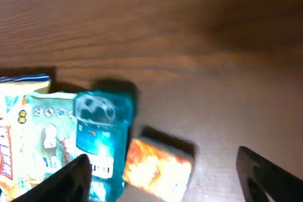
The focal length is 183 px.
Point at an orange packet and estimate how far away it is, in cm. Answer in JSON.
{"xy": [158, 164], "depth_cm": 18.8}
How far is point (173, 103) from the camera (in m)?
0.208
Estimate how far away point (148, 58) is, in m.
0.214
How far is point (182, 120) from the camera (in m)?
0.206
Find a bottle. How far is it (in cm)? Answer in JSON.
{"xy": [102, 142], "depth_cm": 20.0}
